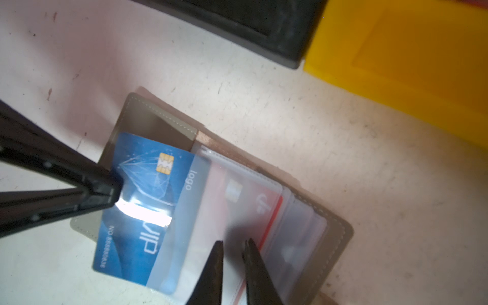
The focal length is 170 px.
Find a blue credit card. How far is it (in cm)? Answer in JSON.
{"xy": [163, 174], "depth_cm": 10.4}
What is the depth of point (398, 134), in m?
0.088
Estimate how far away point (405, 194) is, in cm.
8.7
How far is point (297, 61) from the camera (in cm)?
7.2
